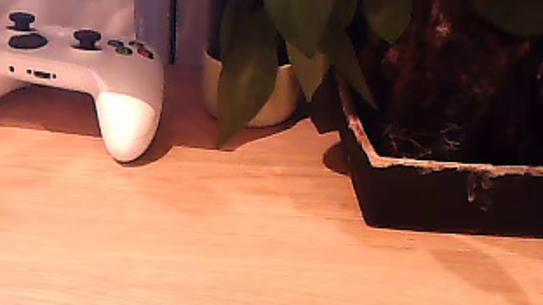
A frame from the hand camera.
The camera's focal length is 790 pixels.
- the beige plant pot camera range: 20.2 inches
